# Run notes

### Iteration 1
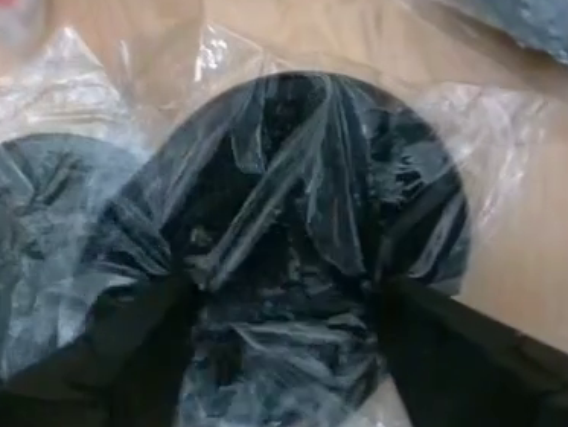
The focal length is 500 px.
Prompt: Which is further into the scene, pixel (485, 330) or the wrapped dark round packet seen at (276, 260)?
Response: The wrapped dark round packet seen at (276, 260)


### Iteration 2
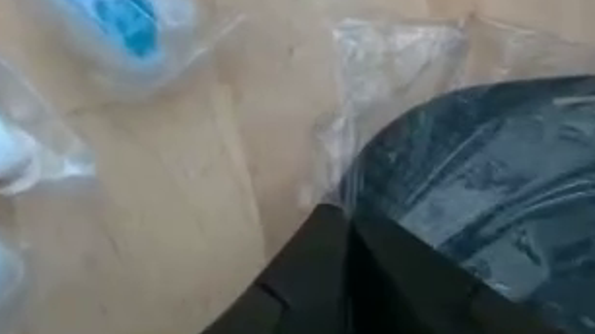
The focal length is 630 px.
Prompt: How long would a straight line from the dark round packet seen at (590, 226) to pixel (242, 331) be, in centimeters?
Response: 8.4 cm

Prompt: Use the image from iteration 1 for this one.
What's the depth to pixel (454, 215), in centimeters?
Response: 10.9 cm

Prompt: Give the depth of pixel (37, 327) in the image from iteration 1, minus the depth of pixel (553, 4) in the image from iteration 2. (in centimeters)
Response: -2.1 cm

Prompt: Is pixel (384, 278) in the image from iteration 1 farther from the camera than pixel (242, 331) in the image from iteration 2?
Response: Yes

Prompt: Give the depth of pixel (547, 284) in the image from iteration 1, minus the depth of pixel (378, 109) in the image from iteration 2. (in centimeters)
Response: -2.2 cm

